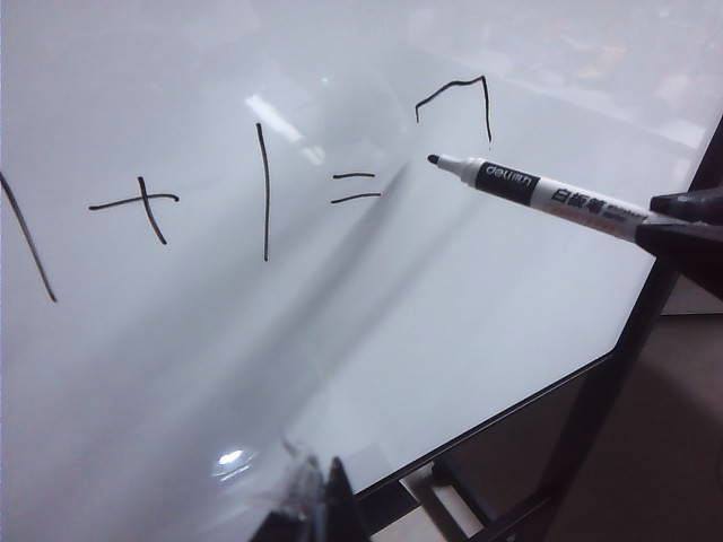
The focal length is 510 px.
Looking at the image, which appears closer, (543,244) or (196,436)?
(196,436)

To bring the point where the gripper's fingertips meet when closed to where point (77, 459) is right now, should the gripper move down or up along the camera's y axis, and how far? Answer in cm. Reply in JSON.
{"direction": "down", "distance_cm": 5.7}

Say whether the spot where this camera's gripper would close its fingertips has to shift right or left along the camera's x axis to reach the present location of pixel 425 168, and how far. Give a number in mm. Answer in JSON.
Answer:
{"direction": "right", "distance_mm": 39}

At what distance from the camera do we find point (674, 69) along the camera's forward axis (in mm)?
359

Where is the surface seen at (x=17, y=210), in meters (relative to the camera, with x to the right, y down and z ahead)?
(-0.126, -0.022, 0.184)

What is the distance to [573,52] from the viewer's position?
0.295m

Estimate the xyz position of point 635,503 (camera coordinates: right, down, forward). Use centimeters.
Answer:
(59.3, 51.8, 115.6)

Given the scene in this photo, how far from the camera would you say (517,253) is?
1.248ft

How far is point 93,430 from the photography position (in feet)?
0.840

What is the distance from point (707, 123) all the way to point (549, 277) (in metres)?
0.183

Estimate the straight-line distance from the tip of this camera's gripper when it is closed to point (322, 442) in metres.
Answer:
0.297

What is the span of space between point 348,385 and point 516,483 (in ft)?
3.292

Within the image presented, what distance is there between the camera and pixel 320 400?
1.141ft

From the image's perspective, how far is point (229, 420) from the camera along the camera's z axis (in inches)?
12.15

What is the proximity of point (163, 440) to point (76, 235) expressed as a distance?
0.457 feet

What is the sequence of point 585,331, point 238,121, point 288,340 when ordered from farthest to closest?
1. point 585,331
2. point 288,340
3. point 238,121

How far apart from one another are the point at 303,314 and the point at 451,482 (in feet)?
3.280

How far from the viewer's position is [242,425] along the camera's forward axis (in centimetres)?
31.7

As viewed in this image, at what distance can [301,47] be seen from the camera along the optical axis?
0.684 ft

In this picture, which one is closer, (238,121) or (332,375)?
(238,121)

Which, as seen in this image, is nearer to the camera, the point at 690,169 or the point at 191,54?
the point at 191,54

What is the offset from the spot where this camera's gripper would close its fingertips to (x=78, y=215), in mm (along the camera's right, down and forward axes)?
(-102, -60, 101)

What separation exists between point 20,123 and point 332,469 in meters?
0.325

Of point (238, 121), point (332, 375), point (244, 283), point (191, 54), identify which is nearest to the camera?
point (191, 54)

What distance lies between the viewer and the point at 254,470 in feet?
1.151

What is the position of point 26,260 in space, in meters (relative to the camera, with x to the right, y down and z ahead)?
(-0.130, -0.005, 0.195)

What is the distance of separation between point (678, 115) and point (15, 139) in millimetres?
425
